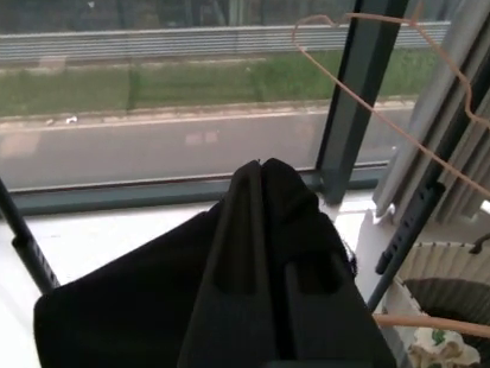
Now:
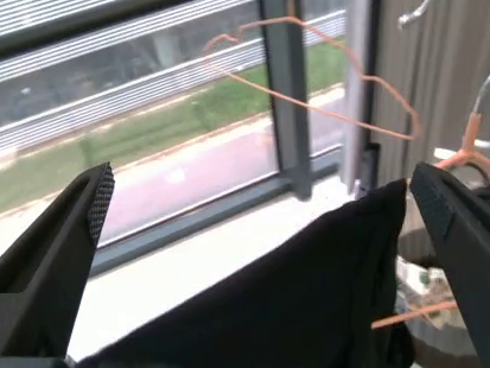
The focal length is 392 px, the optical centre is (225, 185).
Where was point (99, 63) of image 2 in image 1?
[173, 0]
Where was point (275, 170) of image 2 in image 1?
[313, 166]
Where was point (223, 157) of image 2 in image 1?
[263, 136]
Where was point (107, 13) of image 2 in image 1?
out of view
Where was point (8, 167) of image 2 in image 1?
[54, 74]
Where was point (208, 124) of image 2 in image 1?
[256, 95]
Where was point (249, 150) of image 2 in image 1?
[287, 134]
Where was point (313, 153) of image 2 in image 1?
[358, 162]
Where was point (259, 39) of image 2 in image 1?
[345, 25]
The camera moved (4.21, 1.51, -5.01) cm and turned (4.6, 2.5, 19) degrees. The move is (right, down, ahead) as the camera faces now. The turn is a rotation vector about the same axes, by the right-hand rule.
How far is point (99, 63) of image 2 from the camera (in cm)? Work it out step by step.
Match in image 1: (173, 0)
Lens distortion: small
Corrected for the turn = (173, 0) rotated by (-4.6, -2.5, -19) degrees = (106, 64)
Disparity in x = 106 - 99 = 7 px, too small to triangulate
Estimated depth ≈ 126.3 cm
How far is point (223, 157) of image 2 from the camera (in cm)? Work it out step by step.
Match in image 1: (263, 136)
Lens distortion: small
Corrected for the turn = (263, 136) rotated by (-4.6, -2.5, -19) degrees = (233, 160)
Disparity in x = 233 - 223 = 10 px
Pixels from centre = 233 - 225 = 8 px
Depth = (focal length * move right - pixels from centre * move ahead) / disparity = (392 * 4.21 - 8 * (-5.01)) / 10 = (1650.32 - (-40.08)) / 10 = 1690.4 / 10 = 169.0 cm
